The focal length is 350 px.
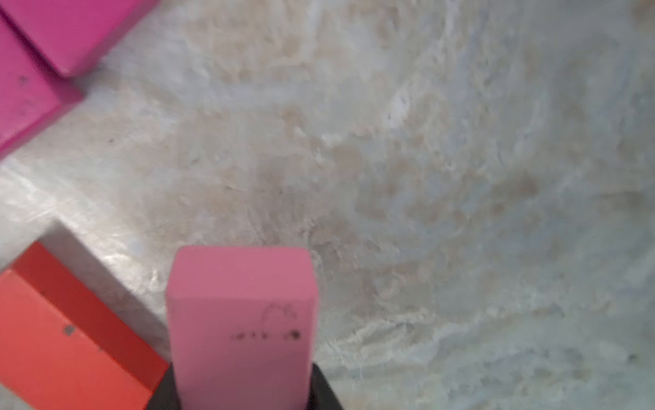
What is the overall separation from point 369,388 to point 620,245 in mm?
103

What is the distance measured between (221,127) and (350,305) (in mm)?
73

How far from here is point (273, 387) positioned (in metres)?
0.077

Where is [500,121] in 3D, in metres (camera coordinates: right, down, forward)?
(0.051, -0.025, 0.122)

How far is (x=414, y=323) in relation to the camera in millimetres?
141

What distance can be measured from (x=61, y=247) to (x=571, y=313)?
0.184m

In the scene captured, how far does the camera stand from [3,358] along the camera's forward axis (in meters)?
0.082

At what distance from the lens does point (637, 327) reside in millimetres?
175

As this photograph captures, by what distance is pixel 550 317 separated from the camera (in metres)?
0.159

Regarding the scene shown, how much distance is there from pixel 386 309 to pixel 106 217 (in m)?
0.099

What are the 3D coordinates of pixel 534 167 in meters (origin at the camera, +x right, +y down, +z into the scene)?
(0.065, -0.012, 0.132)

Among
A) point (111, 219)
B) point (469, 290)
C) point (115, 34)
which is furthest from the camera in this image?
point (469, 290)

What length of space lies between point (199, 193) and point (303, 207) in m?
0.032

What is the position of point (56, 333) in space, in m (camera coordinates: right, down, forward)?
(-0.073, 0.033, 0.084)

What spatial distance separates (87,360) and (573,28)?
0.545ft

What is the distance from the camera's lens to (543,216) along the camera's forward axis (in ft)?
0.462

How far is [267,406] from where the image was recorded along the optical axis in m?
0.080

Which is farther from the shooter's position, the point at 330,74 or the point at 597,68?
the point at 597,68

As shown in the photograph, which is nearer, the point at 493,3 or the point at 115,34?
the point at 115,34

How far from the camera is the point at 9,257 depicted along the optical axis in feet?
0.285

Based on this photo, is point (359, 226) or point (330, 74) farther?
point (359, 226)

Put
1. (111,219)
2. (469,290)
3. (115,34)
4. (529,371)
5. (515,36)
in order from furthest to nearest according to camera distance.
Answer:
(529,371) > (469,290) > (515,36) > (111,219) > (115,34)

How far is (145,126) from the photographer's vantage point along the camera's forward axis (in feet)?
0.288
